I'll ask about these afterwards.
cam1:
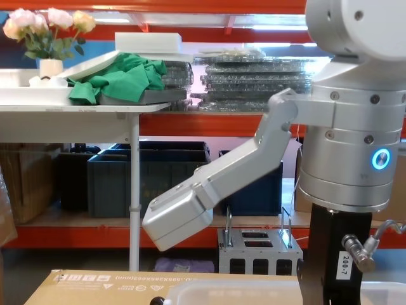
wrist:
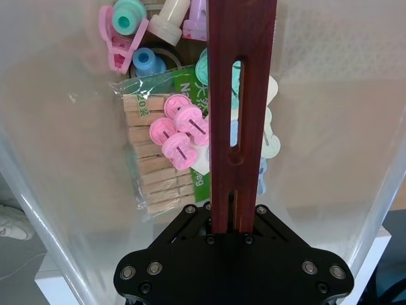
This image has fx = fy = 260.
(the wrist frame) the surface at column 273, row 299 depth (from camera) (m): 0.097
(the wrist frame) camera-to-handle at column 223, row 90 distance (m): 0.094
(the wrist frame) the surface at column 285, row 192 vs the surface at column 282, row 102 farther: surface at column 285, row 192
